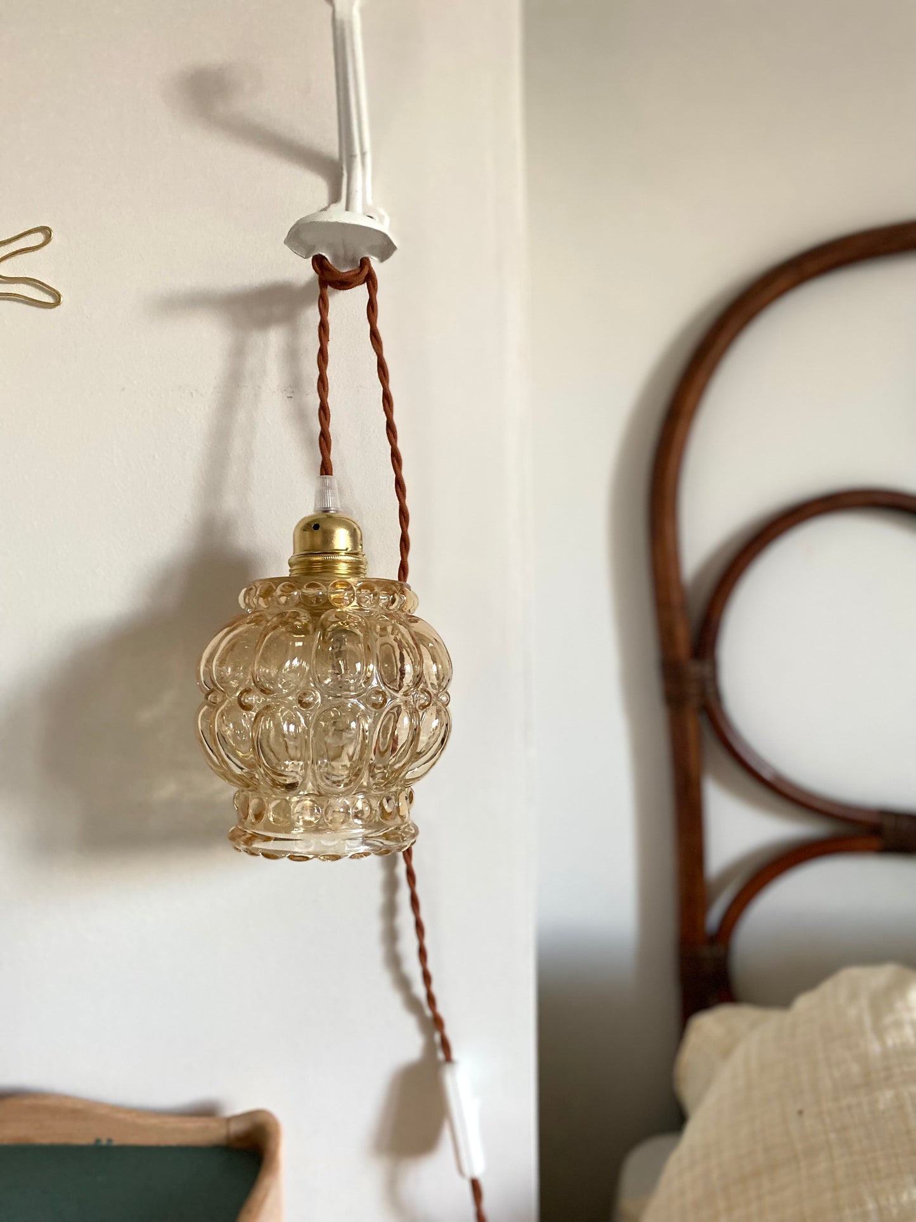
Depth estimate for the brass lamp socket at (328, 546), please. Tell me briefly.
I'd say 53.5 cm.
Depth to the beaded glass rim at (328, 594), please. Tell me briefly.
Maybe 53.5 cm.
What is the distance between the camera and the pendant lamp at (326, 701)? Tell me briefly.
The camera is 51.2 cm from the pendant lamp at (326, 701).
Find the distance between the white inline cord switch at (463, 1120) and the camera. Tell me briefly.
63.1 cm from the camera.
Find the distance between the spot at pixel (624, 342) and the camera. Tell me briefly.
Somewhere near 92.5 cm.
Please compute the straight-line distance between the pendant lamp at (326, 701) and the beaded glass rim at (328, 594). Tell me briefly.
It's about 6.1 cm.
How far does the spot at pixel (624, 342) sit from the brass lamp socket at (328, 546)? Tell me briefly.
My estimate is 50.2 cm.
